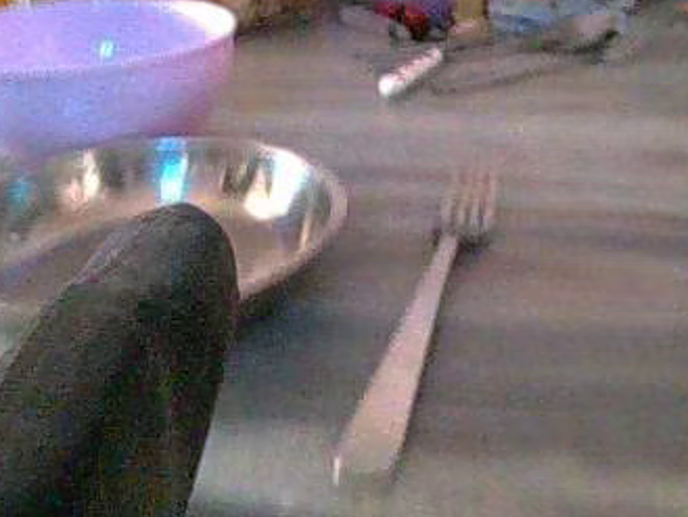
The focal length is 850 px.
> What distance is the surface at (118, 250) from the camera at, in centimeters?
8.7
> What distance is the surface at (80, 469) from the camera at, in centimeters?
6.5
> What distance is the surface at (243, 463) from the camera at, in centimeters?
23.2
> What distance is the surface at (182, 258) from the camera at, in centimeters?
8.9
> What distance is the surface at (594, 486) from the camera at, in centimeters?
21.5
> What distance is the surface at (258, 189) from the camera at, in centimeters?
33.7
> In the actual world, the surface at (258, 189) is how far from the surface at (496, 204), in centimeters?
10.1
